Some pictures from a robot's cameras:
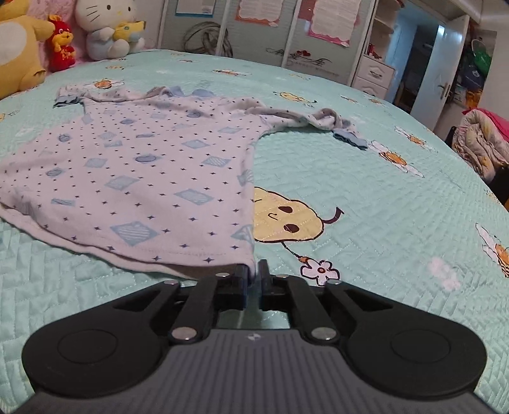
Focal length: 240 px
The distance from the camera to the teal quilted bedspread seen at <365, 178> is 13in.
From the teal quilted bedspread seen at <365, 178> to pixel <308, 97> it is 20in.
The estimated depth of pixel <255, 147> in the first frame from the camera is 12in.
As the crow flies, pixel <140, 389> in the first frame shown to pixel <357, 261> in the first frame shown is 8in.
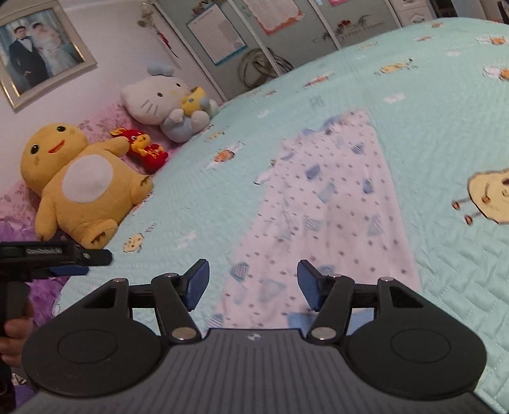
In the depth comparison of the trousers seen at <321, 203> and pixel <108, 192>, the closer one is the trousers seen at <321, 203>.
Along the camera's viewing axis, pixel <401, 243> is 7in out.
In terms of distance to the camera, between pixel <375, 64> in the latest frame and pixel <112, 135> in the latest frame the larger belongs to pixel <112, 135> in the latest frame.
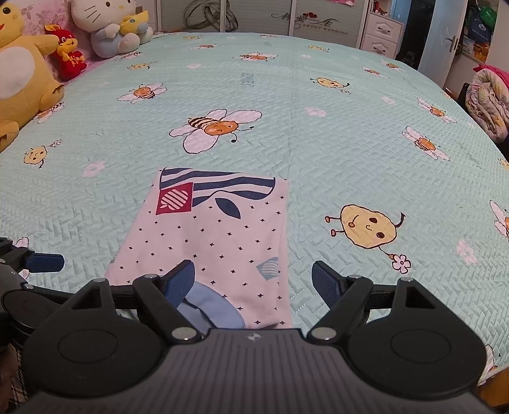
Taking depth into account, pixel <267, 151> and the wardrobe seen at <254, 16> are 88in apart.
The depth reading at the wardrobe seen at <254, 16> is 69in.
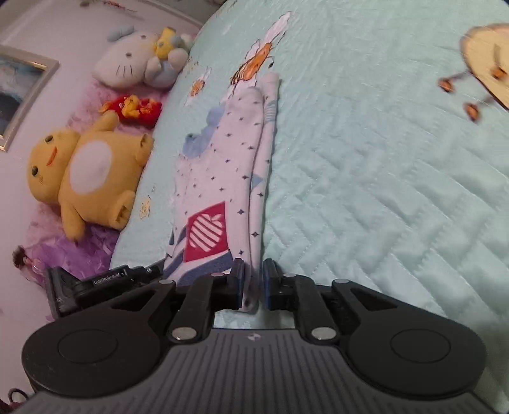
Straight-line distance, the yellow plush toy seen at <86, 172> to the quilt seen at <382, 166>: 38in.
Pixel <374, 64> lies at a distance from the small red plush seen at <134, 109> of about 49in.
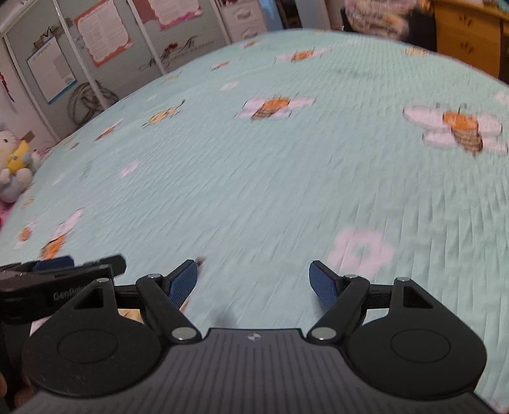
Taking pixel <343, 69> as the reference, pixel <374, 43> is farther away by 5in.
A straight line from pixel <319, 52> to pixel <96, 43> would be 85in long.
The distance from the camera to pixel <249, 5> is 66in.
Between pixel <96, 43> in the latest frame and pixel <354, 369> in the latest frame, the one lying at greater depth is pixel <96, 43> in the latest frame.
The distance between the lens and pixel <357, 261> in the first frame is 8in.
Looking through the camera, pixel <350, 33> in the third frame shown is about 68in away.
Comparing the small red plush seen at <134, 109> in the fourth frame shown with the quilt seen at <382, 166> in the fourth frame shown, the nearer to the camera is the quilt.
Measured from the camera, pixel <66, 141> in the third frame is 17in away.
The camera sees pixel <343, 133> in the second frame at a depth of 14in.
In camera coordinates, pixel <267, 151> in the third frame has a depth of 16in.
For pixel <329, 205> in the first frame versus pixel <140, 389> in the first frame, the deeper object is pixel <329, 205> in the first frame.
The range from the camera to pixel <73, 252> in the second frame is 7in.
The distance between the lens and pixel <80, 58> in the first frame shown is 35in.
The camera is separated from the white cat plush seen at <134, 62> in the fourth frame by 40in.
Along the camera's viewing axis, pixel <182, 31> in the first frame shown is 75in out.
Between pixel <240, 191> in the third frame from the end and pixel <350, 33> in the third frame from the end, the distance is 95in.
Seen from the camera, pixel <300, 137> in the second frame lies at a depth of 18in.
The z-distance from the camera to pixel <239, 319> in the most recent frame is 7in.
